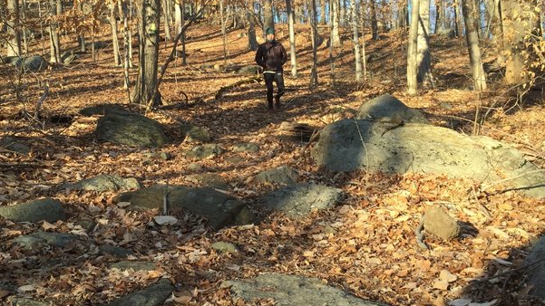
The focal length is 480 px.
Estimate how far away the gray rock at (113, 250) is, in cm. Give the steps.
Edges: (98, 246), (131, 254)
Actual size ≈ 36.8 cm
Size in the image = √((131 - 98)² + (254 - 246)²) = 34 px
Distance = focal length · actual size / size in the image = 480 · 36.8 / 34 = 519.5 cm
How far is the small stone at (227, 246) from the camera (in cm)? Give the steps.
Edges: (211, 246), (239, 251)
Actual size ≈ 33.2 cm
Size in the image = √((239 - 211)² + (251 - 246)²) = 28 px
Distance = focal length · actual size / size in the image = 480 · 33.2 / 28 = 569.1 cm
